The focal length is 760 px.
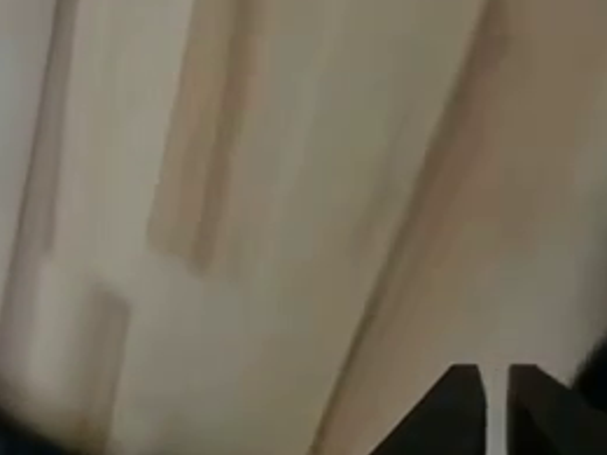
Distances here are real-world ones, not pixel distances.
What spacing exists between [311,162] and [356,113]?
0.083 ft

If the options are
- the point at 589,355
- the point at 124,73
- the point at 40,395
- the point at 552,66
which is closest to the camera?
the point at 552,66

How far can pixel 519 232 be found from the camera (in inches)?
9.56

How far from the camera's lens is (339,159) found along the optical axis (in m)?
0.263

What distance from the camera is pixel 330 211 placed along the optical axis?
0.272 metres

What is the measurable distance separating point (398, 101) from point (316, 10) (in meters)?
0.039

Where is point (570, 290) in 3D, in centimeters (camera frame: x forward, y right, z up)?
(24.2, 8.9, -2.1)

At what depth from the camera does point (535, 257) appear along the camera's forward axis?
243 mm

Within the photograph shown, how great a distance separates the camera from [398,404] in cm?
28.9

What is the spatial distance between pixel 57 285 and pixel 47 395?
6.3cm

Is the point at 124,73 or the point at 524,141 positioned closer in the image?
the point at 524,141

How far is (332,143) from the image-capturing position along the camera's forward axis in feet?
0.860

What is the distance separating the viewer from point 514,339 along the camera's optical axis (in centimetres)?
25.7

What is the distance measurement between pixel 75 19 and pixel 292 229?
10.7cm

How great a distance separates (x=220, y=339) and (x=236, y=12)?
129mm

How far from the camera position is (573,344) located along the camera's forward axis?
24.8cm

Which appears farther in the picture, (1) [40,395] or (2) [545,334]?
(1) [40,395]

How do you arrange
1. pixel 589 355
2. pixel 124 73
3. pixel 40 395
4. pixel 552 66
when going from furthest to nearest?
pixel 40 395
pixel 124 73
pixel 589 355
pixel 552 66

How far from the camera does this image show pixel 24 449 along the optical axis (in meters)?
0.379

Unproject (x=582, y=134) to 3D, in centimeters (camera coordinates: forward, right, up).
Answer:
(22.3, 8.5, 2.9)

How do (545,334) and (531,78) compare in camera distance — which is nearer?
(531,78)

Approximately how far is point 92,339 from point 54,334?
0.067 ft

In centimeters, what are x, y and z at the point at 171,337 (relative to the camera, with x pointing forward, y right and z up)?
(32.7, -5.4, -4.6)
